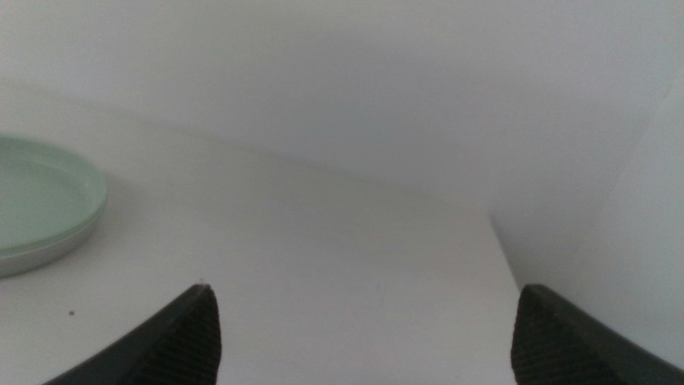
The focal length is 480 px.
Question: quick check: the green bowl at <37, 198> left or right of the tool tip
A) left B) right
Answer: A) left

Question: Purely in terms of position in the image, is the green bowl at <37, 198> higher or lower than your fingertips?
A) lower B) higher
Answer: B) higher

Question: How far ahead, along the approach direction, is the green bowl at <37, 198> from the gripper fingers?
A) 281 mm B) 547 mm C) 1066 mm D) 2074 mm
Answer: A) 281 mm

